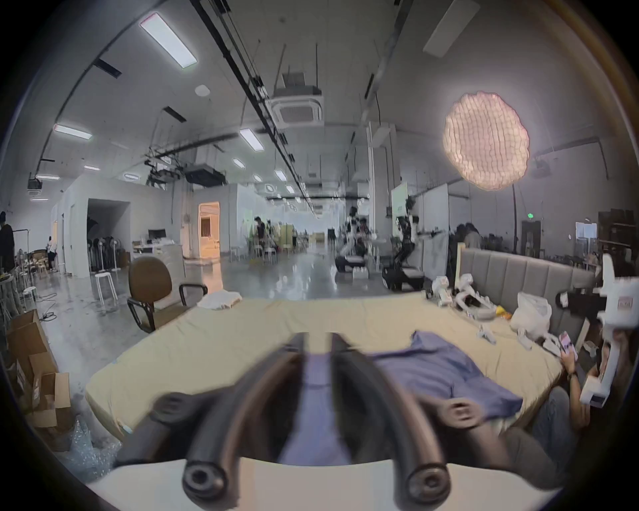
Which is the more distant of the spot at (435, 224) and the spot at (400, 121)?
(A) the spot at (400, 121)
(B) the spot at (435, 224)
A
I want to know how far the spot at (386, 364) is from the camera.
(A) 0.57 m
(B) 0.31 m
A
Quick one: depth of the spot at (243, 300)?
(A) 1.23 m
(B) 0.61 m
A
